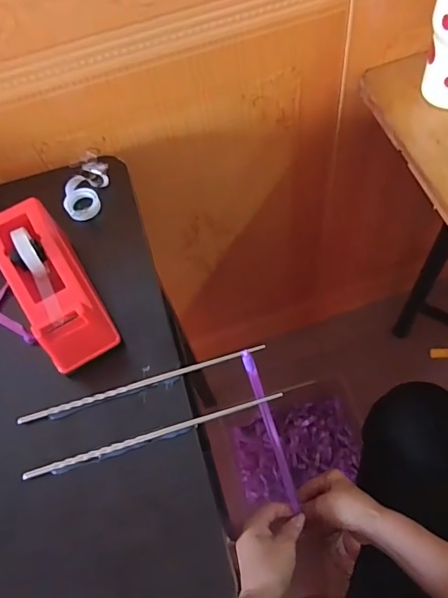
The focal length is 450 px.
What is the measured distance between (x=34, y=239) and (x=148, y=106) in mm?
245

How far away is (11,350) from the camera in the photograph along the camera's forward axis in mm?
441

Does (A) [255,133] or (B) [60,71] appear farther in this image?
(A) [255,133]

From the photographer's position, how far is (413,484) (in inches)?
21.83

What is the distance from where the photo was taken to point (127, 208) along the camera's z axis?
531 millimetres

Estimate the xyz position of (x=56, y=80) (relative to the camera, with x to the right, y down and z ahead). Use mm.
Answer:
(-179, -232, 517)

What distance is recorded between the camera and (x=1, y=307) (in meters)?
0.468

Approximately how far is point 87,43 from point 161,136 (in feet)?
0.453

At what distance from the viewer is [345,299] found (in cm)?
116.8

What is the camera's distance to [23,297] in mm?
401

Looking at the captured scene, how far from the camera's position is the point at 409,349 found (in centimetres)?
113.2

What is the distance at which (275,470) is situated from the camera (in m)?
0.956

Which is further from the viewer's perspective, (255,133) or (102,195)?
(255,133)

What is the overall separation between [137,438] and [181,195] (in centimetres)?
42.8

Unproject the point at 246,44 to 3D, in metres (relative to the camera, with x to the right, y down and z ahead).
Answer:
(0.027, -0.288, 0.537)

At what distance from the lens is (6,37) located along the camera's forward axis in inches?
18.38

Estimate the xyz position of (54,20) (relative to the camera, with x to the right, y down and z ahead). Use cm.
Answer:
(-16.1, -26.6, 46.7)

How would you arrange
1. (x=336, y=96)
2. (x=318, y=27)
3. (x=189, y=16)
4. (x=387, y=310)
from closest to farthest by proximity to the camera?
(x=189, y=16) < (x=318, y=27) < (x=336, y=96) < (x=387, y=310)

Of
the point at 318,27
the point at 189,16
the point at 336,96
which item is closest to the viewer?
the point at 189,16

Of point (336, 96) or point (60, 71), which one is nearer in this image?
point (60, 71)

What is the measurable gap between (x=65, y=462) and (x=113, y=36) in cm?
42.6

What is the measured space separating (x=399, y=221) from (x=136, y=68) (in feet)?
2.062

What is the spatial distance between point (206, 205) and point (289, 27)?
11.12 inches
